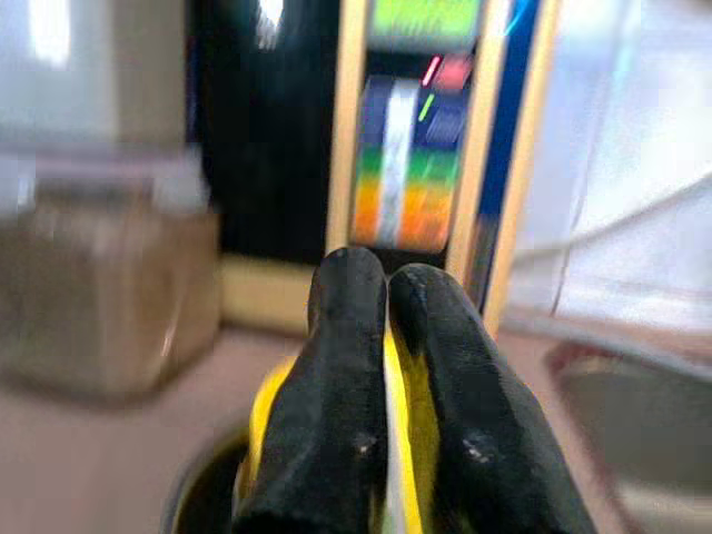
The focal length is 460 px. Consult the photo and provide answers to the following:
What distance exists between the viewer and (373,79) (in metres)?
0.286

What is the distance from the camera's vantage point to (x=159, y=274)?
0.253 m

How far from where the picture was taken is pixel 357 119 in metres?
0.294

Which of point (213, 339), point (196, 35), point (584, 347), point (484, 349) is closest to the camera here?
point (484, 349)

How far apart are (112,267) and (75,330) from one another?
4.4 centimetres

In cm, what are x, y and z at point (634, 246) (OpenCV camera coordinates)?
(28.4, -2.0, 45.7)

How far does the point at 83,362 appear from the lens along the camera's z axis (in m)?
0.245

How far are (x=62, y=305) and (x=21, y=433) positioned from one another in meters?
0.072

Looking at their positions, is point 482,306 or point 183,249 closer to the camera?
point 183,249

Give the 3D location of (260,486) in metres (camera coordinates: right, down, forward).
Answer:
(-0.012, 0.027, 0.055)

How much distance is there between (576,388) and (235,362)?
11.19 inches

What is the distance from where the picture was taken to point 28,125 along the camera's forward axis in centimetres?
23.4

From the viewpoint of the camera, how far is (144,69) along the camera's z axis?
256 millimetres

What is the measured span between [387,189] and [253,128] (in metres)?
0.101

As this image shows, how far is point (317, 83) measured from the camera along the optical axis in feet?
0.956

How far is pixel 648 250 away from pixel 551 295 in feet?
0.342

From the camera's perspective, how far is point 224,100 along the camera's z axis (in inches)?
11.99

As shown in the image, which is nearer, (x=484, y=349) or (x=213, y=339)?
(x=484, y=349)

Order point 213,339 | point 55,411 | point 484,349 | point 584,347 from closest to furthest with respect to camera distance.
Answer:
point 484,349
point 55,411
point 213,339
point 584,347

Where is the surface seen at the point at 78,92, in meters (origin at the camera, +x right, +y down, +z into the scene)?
(-0.144, -0.089, 0.229)

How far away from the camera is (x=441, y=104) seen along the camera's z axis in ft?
0.941

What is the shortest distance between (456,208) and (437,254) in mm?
34

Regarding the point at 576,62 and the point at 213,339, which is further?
the point at 576,62
